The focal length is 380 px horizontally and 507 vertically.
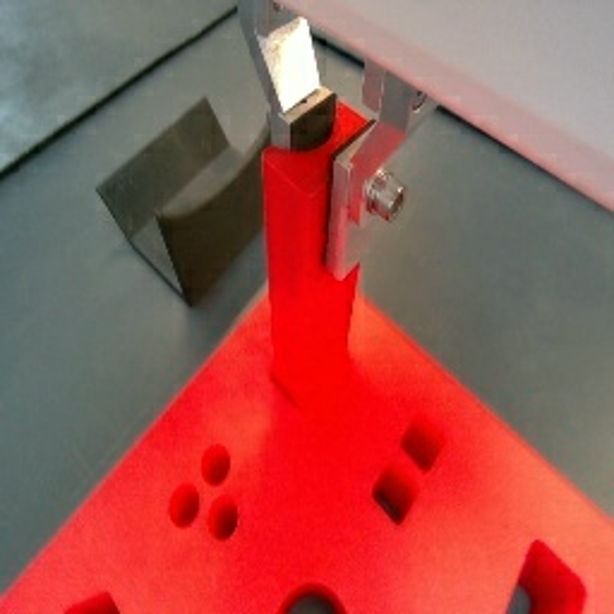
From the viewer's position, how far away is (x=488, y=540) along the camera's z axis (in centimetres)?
17.2

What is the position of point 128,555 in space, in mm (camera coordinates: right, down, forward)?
(-80, 86, 174)

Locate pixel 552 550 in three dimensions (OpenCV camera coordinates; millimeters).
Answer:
(115, 82, 169)

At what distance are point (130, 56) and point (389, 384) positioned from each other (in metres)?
0.400

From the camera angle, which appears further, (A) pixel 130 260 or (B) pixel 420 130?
(B) pixel 420 130

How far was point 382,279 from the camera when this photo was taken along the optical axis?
29.8 centimetres

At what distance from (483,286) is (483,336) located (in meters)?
0.036

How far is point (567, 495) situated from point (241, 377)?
6.66 inches

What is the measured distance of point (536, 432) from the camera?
0.795ft

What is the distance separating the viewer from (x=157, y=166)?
0.322 meters

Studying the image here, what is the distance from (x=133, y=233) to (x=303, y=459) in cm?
21.5

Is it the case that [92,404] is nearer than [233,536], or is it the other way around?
[233,536]

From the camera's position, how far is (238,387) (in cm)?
20.9

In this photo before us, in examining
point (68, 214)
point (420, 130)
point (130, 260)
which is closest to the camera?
point (130, 260)

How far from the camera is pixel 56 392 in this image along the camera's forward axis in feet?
0.861

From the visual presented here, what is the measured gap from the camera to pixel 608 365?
261mm

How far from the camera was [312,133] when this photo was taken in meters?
0.129

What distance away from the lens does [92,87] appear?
396 mm

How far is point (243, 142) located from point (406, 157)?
15.9cm

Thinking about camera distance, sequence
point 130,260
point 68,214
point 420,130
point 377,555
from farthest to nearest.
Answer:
point 420,130
point 68,214
point 130,260
point 377,555

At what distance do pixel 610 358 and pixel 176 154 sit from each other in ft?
1.179

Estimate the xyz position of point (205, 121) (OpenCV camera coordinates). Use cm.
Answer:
(-8.7, -12.9, 34.2)
